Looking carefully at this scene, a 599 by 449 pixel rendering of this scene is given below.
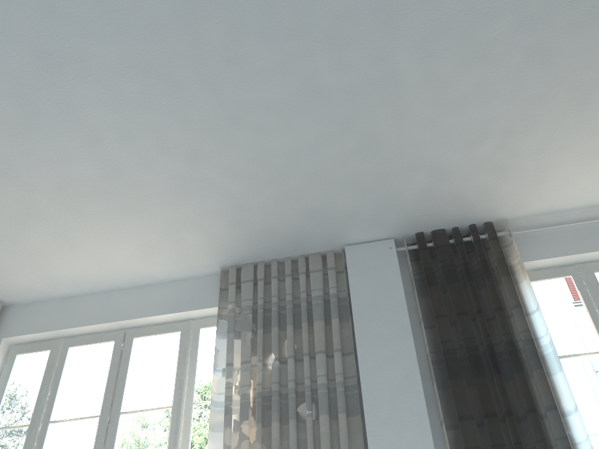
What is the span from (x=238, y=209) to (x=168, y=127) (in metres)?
0.82

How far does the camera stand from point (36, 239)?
4.20m

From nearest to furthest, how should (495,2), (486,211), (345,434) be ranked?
(495,2), (345,434), (486,211)

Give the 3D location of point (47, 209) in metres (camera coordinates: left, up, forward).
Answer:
(1.73, 0.10, 3.98)

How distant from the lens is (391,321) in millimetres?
3870

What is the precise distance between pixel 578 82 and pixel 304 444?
8.89 ft

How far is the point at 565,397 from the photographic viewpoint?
3.41m

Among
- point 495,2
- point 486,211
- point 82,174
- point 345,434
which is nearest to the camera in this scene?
point 495,2

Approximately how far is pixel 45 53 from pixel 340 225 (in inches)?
86.9

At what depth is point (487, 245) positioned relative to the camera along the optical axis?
4246mm

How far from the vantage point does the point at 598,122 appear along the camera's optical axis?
3.59 meters

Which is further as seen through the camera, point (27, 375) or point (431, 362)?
point (27, 375)

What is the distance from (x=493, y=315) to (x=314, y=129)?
5.65ft

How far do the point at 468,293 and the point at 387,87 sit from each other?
5.13ft

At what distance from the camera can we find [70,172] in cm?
374

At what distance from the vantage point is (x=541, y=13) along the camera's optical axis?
3.03 m

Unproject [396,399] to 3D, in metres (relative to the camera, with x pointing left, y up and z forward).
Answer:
(-0.59, -1.06, 3.51)

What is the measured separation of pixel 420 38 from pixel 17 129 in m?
2.41

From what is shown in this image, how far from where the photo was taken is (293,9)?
2964 millimetres

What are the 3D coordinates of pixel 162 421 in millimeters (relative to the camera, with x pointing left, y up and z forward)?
(939, -1350, 3970)

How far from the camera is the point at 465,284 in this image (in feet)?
13.2

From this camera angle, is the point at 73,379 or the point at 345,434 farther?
the point at 73,379
